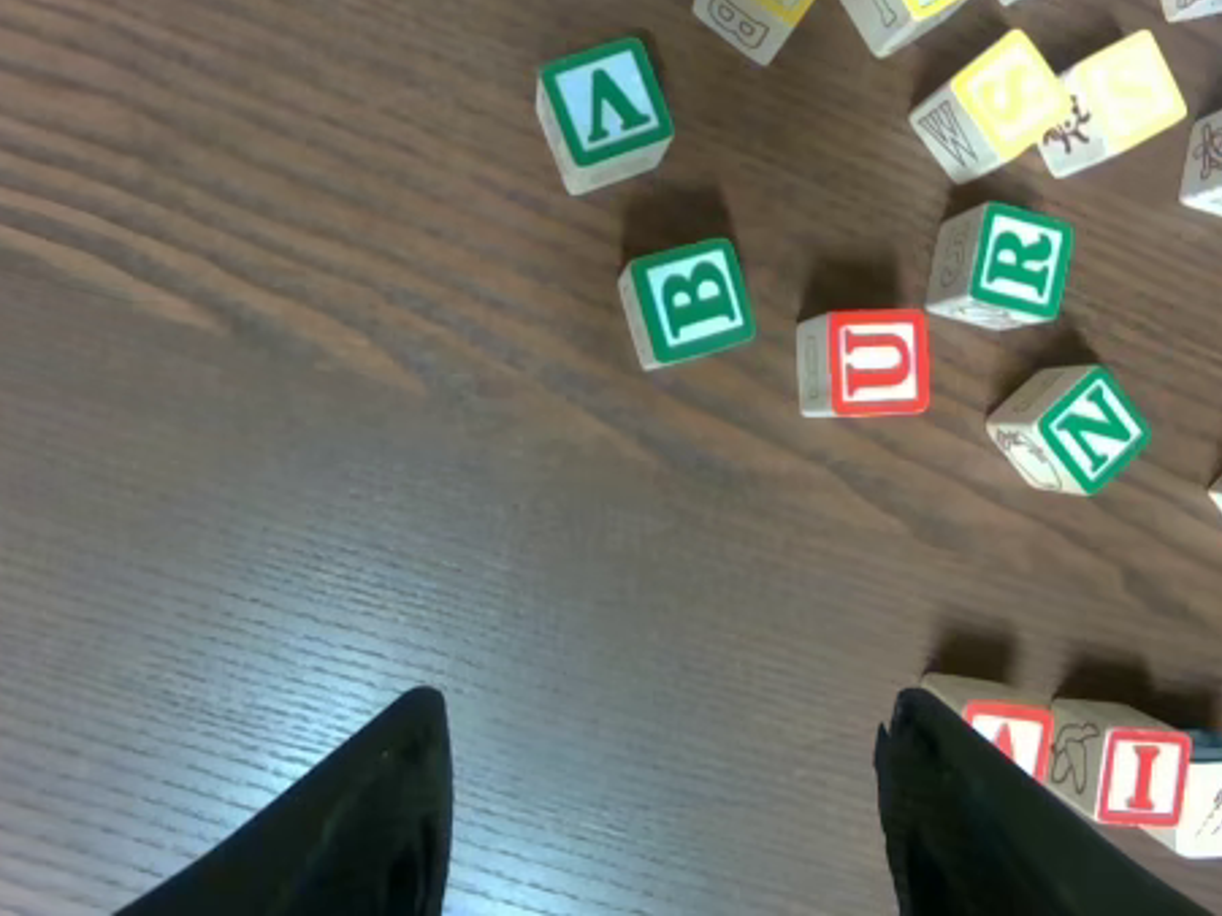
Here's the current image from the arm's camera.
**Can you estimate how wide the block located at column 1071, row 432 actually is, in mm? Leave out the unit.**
39

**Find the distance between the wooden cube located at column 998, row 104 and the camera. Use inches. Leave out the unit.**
10.2

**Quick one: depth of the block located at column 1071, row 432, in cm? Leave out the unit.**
26.4

